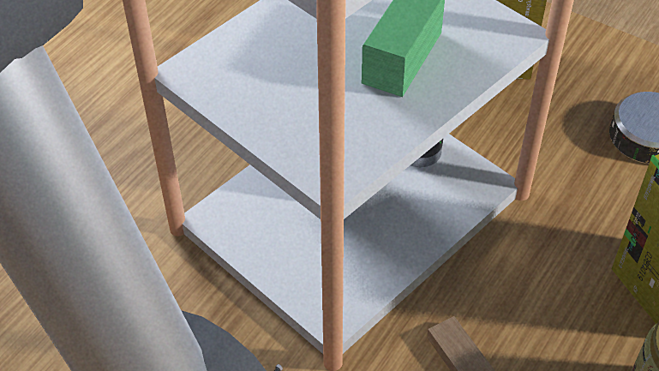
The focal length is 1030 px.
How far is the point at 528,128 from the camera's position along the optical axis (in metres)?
1.027

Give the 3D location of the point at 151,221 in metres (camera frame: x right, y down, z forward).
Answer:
(-0.189, 0.038, 1.093)

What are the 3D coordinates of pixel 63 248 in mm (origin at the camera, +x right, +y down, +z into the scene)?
(-152, 36, 591)

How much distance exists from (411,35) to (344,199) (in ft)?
0.516

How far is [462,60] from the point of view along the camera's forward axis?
0.917 metres

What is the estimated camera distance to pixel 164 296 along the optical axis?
26.29 inches

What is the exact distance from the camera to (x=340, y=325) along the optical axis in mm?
921

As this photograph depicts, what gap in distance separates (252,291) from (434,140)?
0.273 m

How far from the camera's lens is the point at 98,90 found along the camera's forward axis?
3.995 ft

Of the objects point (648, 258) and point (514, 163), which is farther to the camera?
point (514, 163)

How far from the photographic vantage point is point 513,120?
46.58 inches

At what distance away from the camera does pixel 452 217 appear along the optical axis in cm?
107.2

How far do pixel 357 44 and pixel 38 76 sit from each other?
0.429 m

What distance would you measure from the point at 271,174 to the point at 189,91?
11.4cm

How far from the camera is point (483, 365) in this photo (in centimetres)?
96.4
